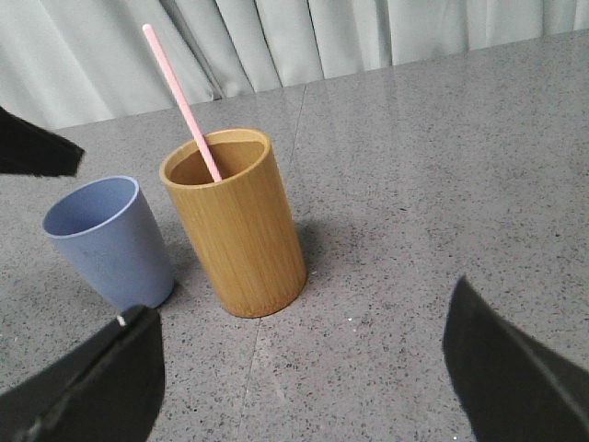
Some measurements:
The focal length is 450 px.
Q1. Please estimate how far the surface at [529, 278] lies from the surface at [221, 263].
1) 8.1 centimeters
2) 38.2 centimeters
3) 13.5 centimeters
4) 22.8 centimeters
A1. 4

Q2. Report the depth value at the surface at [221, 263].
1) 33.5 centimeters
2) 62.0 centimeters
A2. 1

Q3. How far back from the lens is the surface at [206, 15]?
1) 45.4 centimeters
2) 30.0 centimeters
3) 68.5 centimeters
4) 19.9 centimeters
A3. 3

